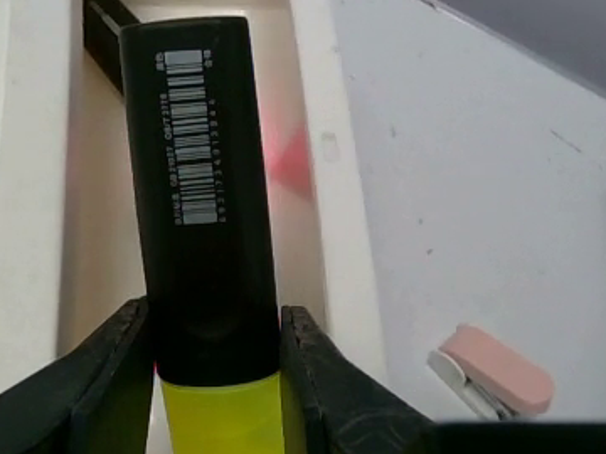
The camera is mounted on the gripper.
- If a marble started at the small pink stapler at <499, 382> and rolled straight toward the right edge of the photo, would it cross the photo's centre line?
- No
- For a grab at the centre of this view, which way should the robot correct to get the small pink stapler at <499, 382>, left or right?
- Right
